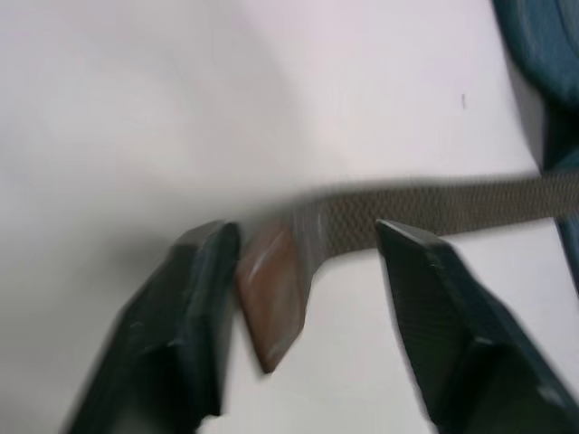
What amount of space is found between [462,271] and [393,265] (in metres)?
0.023

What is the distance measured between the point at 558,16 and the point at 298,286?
266 mm

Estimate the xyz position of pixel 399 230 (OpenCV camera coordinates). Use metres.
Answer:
(0.027, 0.003, 0.089)

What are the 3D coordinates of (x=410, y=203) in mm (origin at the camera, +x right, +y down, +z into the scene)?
(49, -5, 146)

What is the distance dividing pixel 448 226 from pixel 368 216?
4.7 cm

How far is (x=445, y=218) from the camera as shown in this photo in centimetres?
15.5

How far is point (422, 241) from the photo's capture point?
7.6 cm

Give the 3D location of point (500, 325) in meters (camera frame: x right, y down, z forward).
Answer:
(0.036, 0.019, 0.060)

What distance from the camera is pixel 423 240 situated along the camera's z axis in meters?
0.077

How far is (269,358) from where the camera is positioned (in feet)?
0.263

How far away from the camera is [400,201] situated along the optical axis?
14.3 centimetres

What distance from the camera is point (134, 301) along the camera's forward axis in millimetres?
63

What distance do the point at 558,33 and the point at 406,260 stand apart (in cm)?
24.7

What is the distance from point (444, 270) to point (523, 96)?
0.219 meters

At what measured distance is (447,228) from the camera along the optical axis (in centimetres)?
15.6

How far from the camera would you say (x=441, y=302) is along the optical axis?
6.5 cm

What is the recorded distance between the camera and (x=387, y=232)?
0.306 feet
